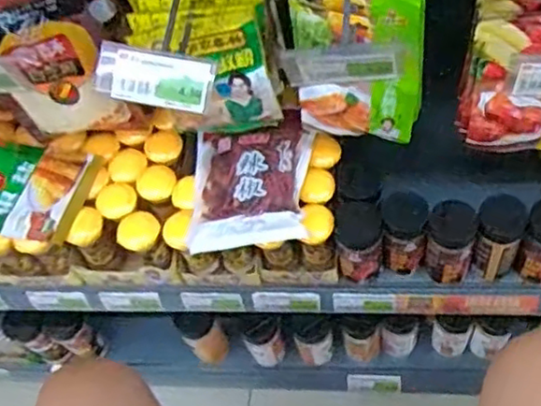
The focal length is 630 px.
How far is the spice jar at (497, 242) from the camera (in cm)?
75.9
